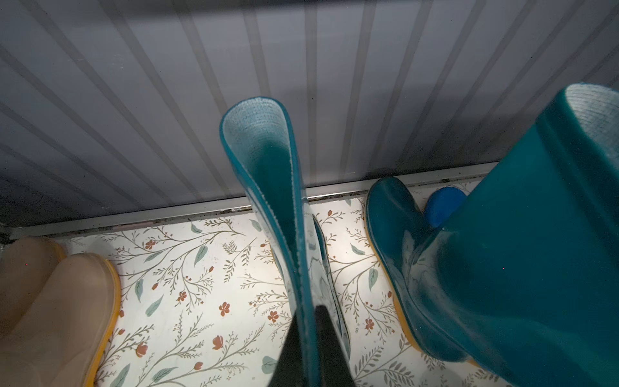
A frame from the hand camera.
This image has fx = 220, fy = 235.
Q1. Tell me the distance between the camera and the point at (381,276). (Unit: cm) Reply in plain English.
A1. The camera sees the point at (381,276) at a depth of 33.7 cm.

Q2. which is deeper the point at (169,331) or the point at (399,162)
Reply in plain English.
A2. When the point at (169,331) and the point at (399,162) are compared by camera distance, the farther is the point at (399,162).

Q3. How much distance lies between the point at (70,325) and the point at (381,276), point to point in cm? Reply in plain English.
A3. From the point at (70,325) to the point at (381,276) it is 41.8 cm.

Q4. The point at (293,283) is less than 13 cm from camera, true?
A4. Yes

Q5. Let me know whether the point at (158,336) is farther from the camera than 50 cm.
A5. No

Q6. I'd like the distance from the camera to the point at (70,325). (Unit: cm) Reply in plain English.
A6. The range from the camera to the point at (70,325) is 27.1 cm.

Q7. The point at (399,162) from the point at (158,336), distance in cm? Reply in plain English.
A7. The Euclidean distance from the point at (399,162) to the point at (158,336) measures 47.2 cm.

